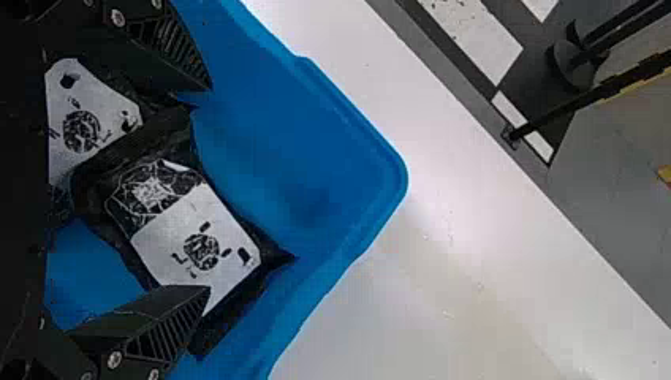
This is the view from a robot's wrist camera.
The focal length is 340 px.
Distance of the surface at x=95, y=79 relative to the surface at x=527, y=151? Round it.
about 176cm
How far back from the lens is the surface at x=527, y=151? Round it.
about 161cm
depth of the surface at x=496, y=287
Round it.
about 34cm
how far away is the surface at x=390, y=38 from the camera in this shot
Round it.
about 38cm
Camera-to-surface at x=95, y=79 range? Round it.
about 19cm
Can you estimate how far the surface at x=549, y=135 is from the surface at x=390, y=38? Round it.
about 168cm
